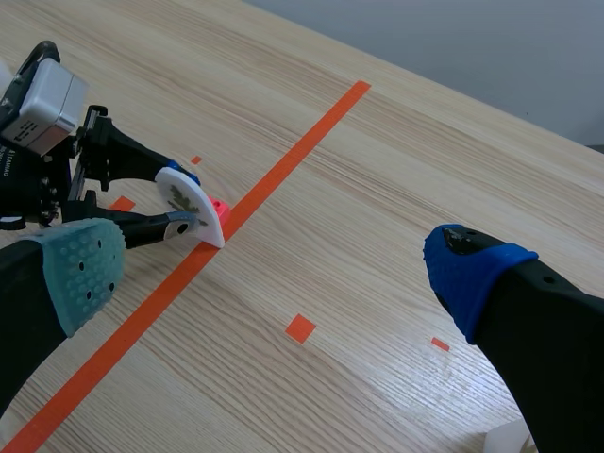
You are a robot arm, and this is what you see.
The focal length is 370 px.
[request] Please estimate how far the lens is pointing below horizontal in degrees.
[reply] 58
